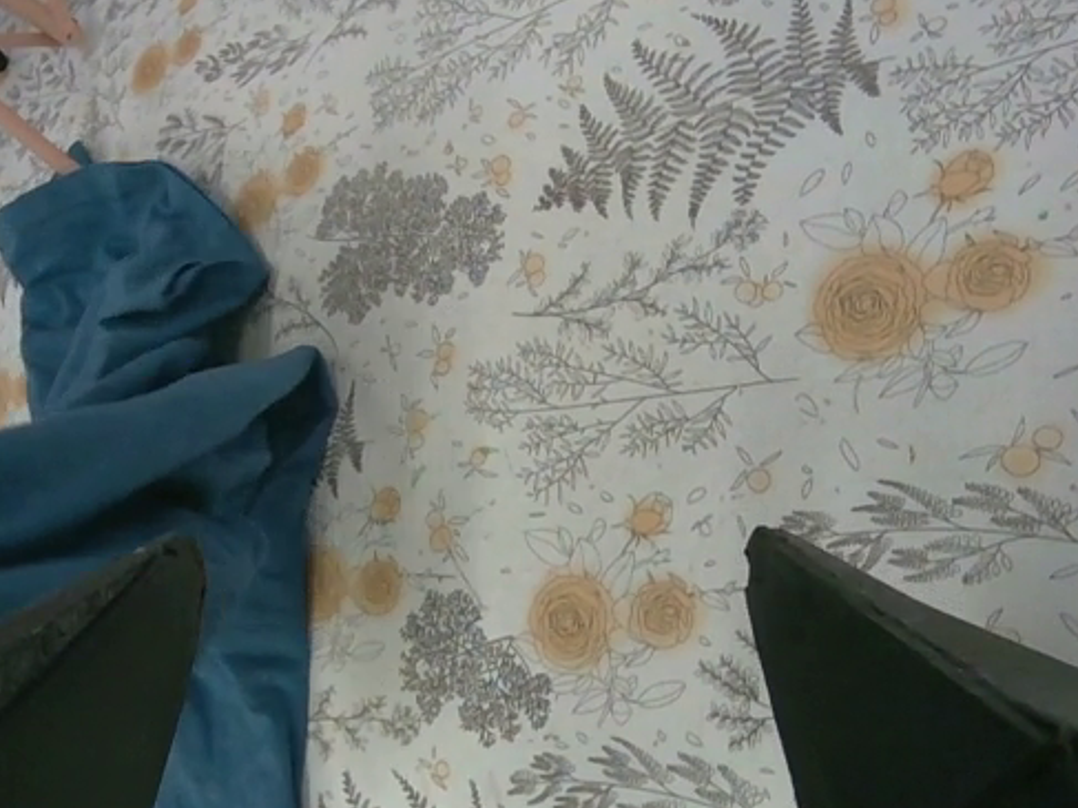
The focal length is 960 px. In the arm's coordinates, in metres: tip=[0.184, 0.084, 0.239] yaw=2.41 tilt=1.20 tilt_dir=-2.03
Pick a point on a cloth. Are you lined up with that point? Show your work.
Cloth: at (173, 439)
Going straight down, the gripper lands at: (862, 605)
Error right in the picture ~ -0.252 m
Error up in the picture ~ 0.076 m
Picture right, in the arm's axes = (cos(yaw), sin(yaw)) = (cos(2.41), sin(2.41)) = (-0.744, 0.668)
Picture up, in the arm's axes = (-sin(yaw), cos(yaw)) = (-0.668, -0.744)
Move = error right * picture right + error up * picture up = -0.252 * (-0.744, 0.668) + 0.076 * (-0.668, -0.744) = (0.137, -0.225) m
Goal = tip + move = (0.184, 0.084) + (0.137, -0.225) = (0.321, -0.141) m
Length of the move = sqrt(0.137**2 + (-0.225)**2) = 0.263 m
Lined up (within 0.02 m)? 0.263 >= 0.02, so no
